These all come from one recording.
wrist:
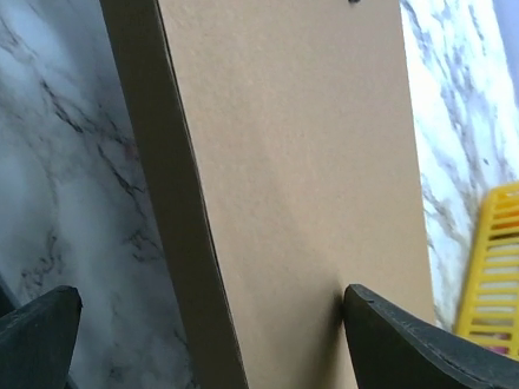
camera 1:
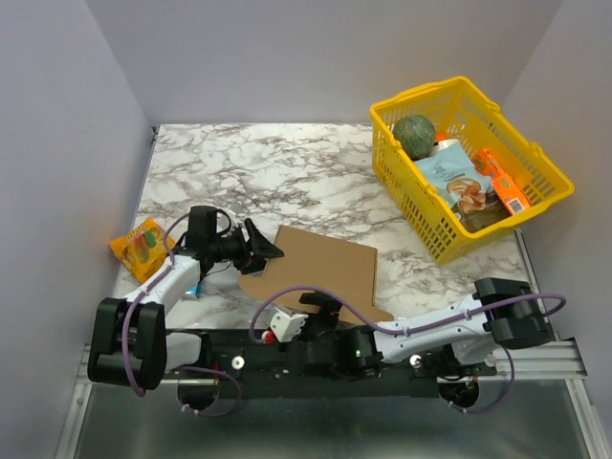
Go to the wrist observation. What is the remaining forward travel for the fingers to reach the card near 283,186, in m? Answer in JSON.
{"value_m": 0.016}
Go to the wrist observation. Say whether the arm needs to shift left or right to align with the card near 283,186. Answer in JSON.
{"value": "right"}
